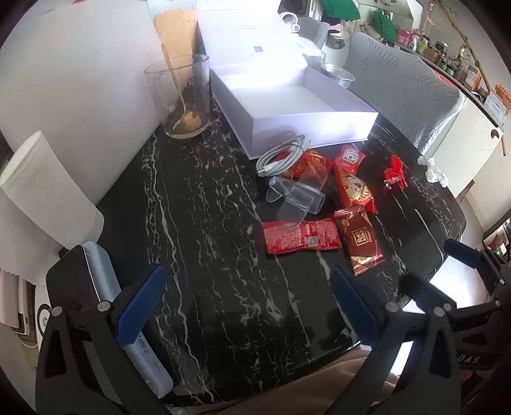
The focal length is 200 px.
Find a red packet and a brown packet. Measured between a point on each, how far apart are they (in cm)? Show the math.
Red packet: at (318, 235), depth ≈ 17.6 cm
Brown packet: at (357, 235), depth ≈ 17.0 cm
Difference in the image plane ≈ 4.0 cm
Depth difference = 17.6 − 17.0 = 0.6 cm
Straight-line distance = √(difference in the image plane² + depth difference²) = √(4.0² + 0.6²) = 4.0 cm
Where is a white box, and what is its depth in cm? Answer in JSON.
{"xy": [270, 98], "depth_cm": 32.2}
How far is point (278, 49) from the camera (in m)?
0.33
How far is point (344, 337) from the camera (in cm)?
13.0
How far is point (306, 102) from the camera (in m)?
0.33
